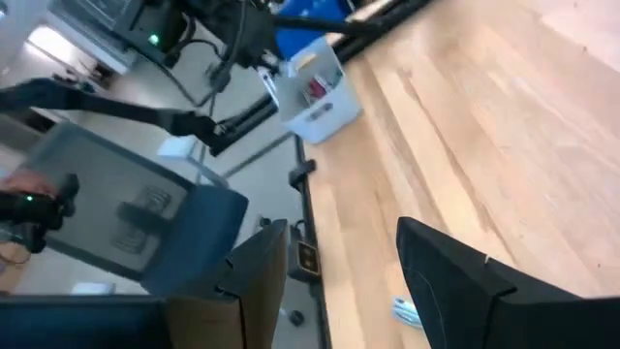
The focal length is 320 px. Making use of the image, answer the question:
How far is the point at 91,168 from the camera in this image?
4.171 feet

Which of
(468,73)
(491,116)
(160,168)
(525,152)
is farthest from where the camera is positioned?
(160,168)

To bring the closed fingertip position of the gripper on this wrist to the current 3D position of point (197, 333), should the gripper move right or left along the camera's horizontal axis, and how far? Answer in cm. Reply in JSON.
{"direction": "left", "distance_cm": 2.6}

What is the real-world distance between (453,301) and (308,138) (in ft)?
1.681

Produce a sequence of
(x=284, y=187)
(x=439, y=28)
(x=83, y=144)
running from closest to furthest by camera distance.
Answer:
(x=439, y=28) → (x=83, y=144) → (x=284, y=187)

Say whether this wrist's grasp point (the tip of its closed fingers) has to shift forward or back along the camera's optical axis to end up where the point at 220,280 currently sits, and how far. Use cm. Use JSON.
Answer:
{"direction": "back", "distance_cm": 4.6}

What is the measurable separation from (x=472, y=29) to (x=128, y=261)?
4.919ft

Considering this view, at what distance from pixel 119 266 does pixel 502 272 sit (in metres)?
1.594

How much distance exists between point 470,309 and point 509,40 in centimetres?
51.6

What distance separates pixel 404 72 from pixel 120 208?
4.319ft

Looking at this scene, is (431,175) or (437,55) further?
(437,55)

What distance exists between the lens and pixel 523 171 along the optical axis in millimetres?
347

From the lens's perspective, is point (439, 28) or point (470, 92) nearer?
point (470, 92)

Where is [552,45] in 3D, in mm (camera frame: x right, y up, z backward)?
(315, 172, -405)

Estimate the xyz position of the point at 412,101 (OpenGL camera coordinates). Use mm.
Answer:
(164, 123, -509)

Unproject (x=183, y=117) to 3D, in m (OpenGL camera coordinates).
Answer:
(-0.305, 0.141, -0.747)

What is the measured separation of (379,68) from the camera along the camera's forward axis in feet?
1.999

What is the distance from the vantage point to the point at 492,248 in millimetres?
326

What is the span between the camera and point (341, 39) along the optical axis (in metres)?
0.699

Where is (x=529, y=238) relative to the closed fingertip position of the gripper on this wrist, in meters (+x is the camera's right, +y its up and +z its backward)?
(0.207, -0.043, -0.200)

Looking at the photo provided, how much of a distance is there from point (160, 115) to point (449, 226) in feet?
2.148

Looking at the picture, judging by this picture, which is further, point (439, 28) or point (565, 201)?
point (439, 28)

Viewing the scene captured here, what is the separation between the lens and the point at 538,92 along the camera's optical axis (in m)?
0.383

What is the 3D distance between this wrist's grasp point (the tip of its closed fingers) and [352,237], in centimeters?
34.7

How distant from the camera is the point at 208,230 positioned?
1.271 metres

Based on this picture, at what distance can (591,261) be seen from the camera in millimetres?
273

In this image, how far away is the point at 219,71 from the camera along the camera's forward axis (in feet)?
1.436
